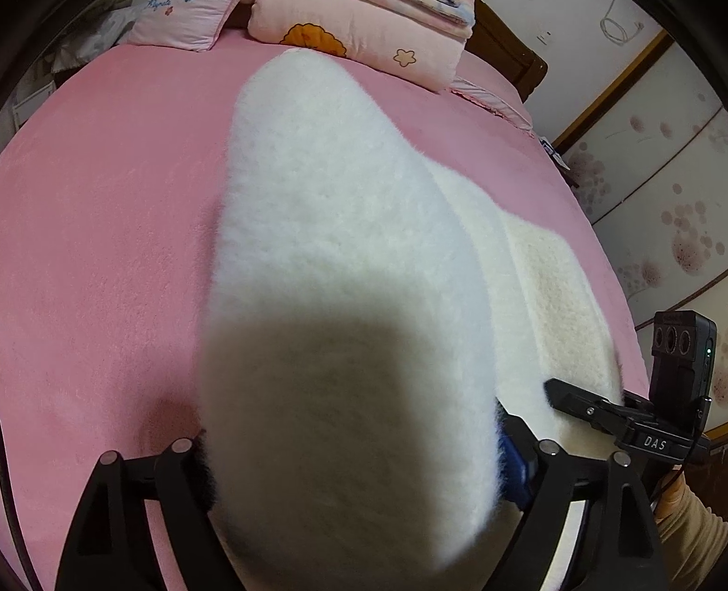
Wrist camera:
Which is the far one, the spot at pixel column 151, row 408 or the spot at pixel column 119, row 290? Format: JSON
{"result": "spot at pixel column 119, row 290"}

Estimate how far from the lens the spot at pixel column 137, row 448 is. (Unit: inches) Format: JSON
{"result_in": 5.3}

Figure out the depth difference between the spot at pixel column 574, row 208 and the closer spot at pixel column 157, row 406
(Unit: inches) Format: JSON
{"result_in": 27.6}

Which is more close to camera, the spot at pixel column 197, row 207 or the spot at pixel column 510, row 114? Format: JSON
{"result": "spot at pixel column 197, row 207"}

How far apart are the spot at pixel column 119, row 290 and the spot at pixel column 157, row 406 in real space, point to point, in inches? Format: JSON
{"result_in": 4.1}

